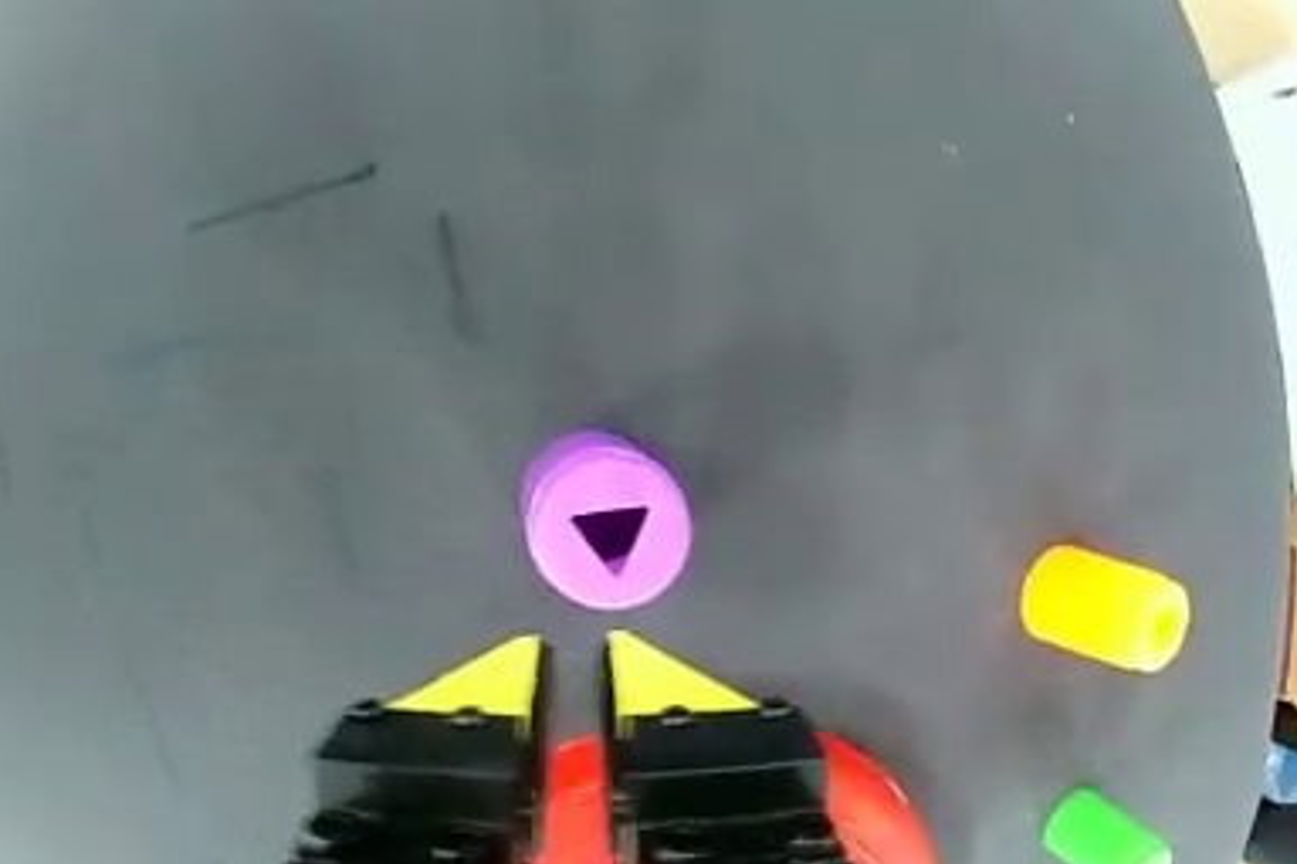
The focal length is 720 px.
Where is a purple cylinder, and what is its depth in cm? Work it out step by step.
Position in the image: (607, 516)
Edge pixels: (523, 520), (689, 520)
Span in the image = 689 - 523 = 166 px
Actual span: about 3.1 cm
Depth = focal length * actual span / span in the image = 720 * 3.1 / 166 = 13.4 cm
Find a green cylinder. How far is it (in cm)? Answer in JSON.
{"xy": [1095, 838], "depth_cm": 17.1}
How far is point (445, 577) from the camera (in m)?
0.18
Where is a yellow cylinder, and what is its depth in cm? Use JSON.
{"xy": [1095, 608], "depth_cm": 16.2}
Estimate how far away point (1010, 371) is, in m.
0.19
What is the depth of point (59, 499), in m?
0.17
